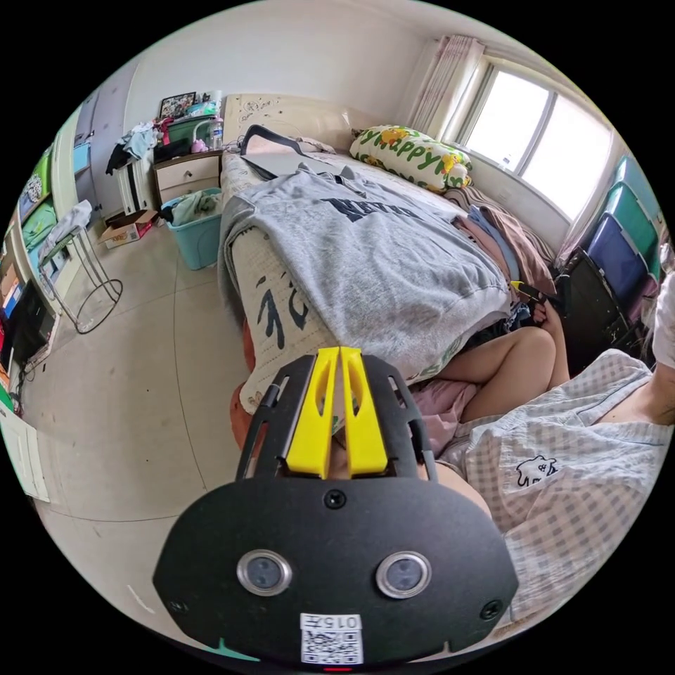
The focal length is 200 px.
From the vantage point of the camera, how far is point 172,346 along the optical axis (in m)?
0.620

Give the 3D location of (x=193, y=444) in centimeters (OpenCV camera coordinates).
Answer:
(-46.7, 31.7, 46.9)

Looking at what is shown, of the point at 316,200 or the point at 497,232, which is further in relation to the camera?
the point at 497,232

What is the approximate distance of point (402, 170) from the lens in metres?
1.264

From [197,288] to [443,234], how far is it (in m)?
1.043

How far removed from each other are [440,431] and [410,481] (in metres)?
0.516

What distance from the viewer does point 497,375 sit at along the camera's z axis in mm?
466

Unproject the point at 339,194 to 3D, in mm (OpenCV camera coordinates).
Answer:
(-4, -406, 452)

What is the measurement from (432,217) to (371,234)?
404 mm

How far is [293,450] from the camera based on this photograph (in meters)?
0.065

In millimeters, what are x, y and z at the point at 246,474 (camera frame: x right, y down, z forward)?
(-33, 46, 56)

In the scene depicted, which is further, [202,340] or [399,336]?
[202,340]

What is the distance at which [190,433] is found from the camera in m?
0.483

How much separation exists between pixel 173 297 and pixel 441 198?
6.199ft

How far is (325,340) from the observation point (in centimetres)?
21.3

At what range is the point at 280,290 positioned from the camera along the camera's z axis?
243 millimetres

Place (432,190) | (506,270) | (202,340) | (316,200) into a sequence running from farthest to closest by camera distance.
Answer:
(432,190)
(202,340)
(506,270)
(316,200)

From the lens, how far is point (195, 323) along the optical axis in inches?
27.56

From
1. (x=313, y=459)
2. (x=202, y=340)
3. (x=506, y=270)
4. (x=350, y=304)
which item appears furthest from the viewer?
(x=202, y=340)

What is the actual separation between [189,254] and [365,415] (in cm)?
112.9

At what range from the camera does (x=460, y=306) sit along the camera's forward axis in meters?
0.286

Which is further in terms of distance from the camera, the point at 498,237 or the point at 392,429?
the point at 498,237

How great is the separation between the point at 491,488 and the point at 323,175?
0.967 metres
